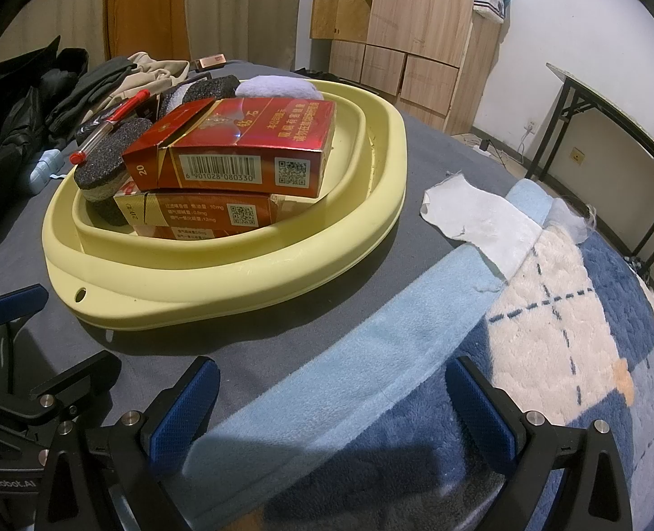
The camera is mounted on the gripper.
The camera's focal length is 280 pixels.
is point (437, 50) closer than 200 cm to the camera
(yes/no)
=> Yes.
is point (371, 474) closer than 3.8 cm to the camera
(yes/no)
=> No.
is point (452, 497) closer than 5.7 cm to the camera
(yes/no)
=> No.
is point (544, 146) closer than 60 cm to the camera
(yes/no)
=> No.
is point (378, 449) closer than 20 cm to the camera
(yes/no)
=> Yes.
is point (458, 72) closer than 73 cm to the camera
(yes/no)
=> No.
Point (292, 47) is how far from the camera in cm?
=> Approximately 153.5 cm.
